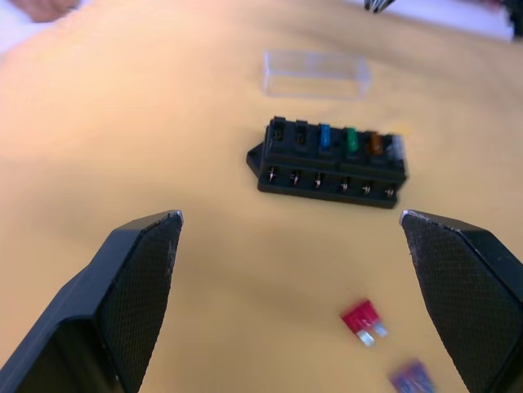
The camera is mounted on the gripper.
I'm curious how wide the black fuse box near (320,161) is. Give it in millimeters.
47 millimeters, roughly.
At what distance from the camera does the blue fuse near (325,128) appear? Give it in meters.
The depth is 0.210 meters.
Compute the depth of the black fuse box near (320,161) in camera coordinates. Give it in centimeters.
It's about 20.3 centimeters away.
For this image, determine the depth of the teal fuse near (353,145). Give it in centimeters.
20.4 centimeters, roughly.
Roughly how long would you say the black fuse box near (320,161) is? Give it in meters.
About 0.103 meters, I think.
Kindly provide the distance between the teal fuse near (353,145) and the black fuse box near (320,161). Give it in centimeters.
They're about 2.3 centimeters apart.
